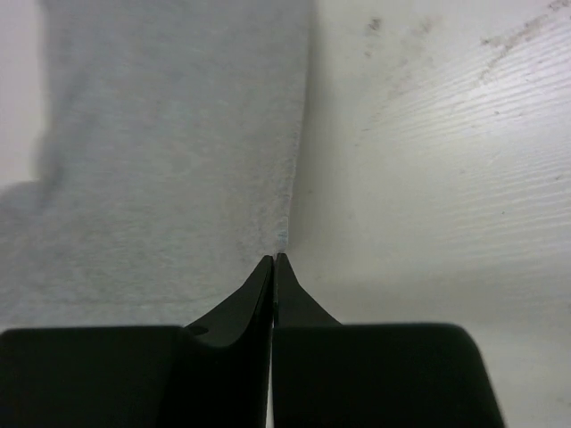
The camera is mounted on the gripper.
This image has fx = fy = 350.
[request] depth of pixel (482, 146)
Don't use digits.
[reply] twenty-one centimetres
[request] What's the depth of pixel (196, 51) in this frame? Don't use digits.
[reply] twenty-nine centimetres
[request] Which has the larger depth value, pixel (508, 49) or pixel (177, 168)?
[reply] pixel (177, 168)
